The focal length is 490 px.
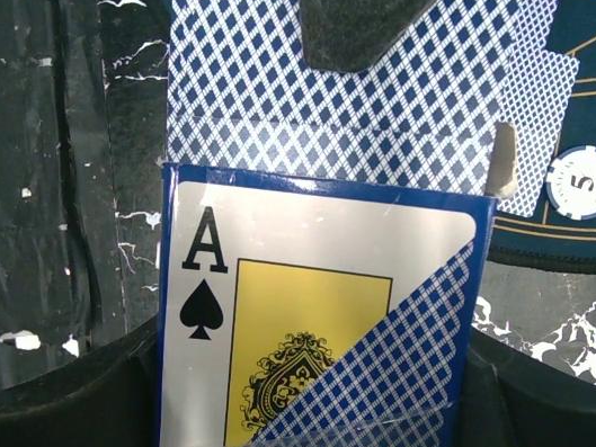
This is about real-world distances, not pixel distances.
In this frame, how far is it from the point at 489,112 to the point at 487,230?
22 millimetres

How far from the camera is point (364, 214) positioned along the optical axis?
0.093 meters

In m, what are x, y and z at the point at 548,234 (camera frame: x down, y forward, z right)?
(0.006, 0.264, 0.138)

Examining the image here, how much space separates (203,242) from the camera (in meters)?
0.097

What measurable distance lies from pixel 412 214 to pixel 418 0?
0.122 ft

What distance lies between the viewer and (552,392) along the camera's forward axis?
0.234ft

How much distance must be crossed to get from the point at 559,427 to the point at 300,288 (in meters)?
0.051

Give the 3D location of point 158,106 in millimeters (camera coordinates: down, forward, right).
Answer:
(-66, 283, -79)

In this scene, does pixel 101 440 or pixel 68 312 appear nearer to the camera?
pixel 101 440

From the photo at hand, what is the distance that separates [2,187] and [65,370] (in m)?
0.251

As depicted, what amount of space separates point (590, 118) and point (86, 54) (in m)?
0.284

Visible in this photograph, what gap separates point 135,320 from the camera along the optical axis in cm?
29.3

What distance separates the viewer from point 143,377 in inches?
3.83

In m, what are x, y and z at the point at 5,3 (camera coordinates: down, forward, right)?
(-0.127, 0.291, -0.169)

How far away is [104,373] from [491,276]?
23.5 centimetres

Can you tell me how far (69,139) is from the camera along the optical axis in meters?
0.293

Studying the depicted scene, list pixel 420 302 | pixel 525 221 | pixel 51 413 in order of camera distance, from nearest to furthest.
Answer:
1. pixel 51 413
2. pixel 420 302
3. pixel 525 221

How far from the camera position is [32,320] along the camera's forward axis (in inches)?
11.85

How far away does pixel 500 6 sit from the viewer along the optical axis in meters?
0.089

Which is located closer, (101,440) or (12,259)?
(101,440)

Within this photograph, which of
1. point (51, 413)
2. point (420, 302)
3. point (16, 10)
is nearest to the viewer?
point (51, 413)

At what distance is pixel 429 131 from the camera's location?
91mm

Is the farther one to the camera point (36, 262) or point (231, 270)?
point (36, 262)
